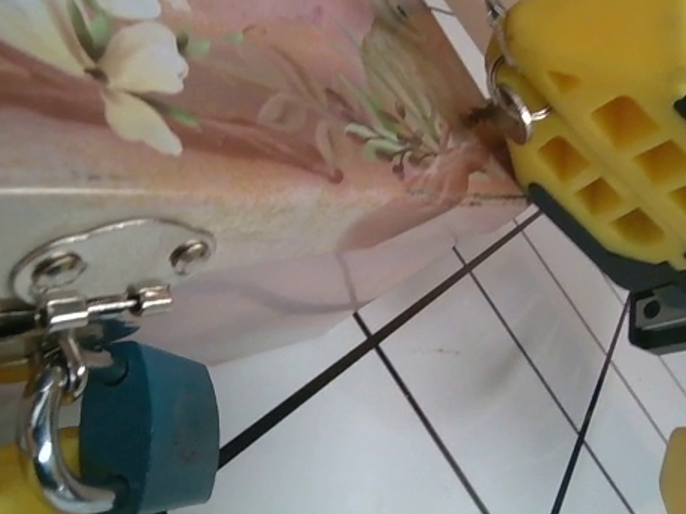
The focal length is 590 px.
Next target the metal hasp seen at 100,252: what gripper-frame move gets the fingertips there? Answer: 3.1 cm to the left, 4.3 cm up, 1.3 cm back
Determine the vertical component, in the gripper camera image, of the padlock seen at 145,431's offset from the gripper's pointing line. Answer: 1.4 cm up
In gripper-forward terms, how far away is the pink tin seen at 205,73 from the tips? Answer: 1.1 cm
pointing at the pink tin seen at 205,73: required horizontal and vertical move Answer: 2.5 cm to the left, 5.7 cm up
How far to the side of the end effector does the padlock seen at 145,431 lie? Answer: 3.3 cm to the left
